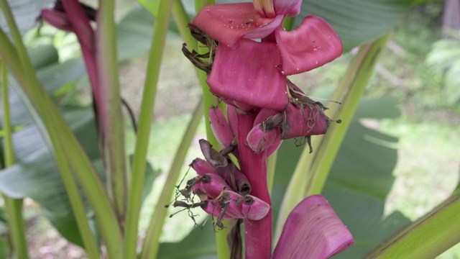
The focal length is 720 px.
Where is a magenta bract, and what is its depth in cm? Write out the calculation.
Position in the image: (249, 75)
Edges: (214, 60), (287, 93)
Size in pixels = sqrt((287 - 214)^2 + (93 - 60)^2) = 80 px
Real size ≈ 6.2 cm
Depth = focal length * real size / size in pixels = 720 * 6.2 / 80 = 55.8 cm
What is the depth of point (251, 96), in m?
0.55
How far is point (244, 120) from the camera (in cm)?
62.7
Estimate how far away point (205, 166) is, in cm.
64.7
